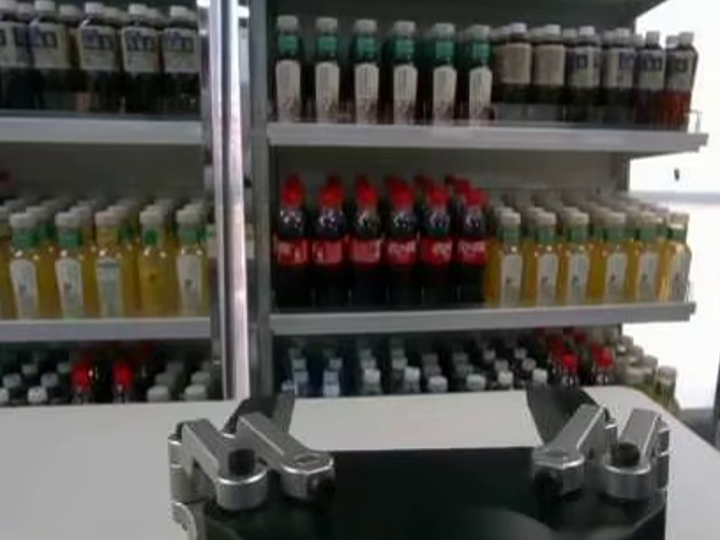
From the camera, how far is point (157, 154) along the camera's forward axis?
1.397 meters

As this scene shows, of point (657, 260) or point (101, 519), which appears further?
point (657, 260)

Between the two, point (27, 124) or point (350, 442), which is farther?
point (27, 124)

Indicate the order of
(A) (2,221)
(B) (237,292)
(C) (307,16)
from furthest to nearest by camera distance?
(C) (307,16), (A) (2,221), (B) (237,292)

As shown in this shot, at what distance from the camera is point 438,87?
1113 mm

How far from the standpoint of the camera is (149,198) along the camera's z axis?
4.268 ft

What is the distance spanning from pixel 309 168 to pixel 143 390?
0.618 m

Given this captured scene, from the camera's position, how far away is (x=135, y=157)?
1.396 m

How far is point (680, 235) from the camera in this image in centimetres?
117.7

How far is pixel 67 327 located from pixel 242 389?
1.146 ft

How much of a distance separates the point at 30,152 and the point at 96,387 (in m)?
0.580

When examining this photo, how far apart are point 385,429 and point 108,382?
2.794 ft

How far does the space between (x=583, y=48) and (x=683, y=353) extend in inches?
44.66

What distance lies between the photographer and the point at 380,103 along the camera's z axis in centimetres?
114.0

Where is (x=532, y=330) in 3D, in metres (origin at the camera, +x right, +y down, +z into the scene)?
(0.425, 0.150, 1.414)

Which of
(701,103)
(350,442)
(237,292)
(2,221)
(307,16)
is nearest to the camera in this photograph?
(350,442)

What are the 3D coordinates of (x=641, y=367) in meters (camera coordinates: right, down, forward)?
(0.611, 0.213, 1.227)

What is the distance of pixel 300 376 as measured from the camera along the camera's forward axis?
1.226 meters

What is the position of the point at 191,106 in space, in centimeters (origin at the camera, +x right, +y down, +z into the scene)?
(-31.2, -30.3, 111.2)

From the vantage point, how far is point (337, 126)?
1077 millimetres

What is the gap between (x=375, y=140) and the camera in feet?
3.624

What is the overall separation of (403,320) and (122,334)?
0.524m

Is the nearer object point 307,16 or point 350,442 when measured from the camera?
point 350,442
